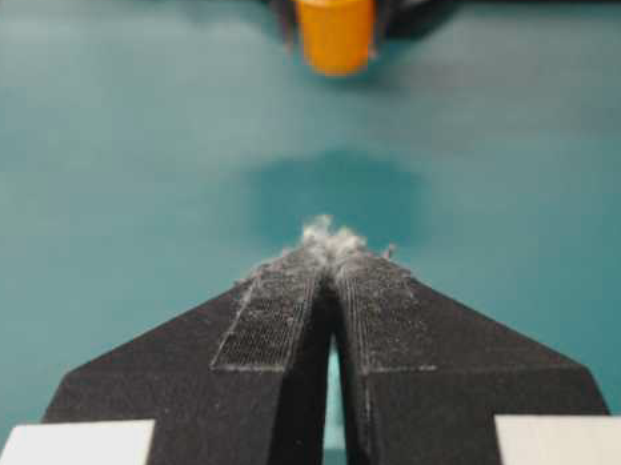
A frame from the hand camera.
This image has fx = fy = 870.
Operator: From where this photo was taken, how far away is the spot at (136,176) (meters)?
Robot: 0.349 m
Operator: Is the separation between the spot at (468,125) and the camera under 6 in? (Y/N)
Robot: N
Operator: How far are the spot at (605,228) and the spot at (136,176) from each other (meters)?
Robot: 0.184 m
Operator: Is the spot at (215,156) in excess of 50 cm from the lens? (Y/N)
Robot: N
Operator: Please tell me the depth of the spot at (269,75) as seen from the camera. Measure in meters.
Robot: 0.406 m
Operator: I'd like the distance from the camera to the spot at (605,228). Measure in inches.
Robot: 12.7 in
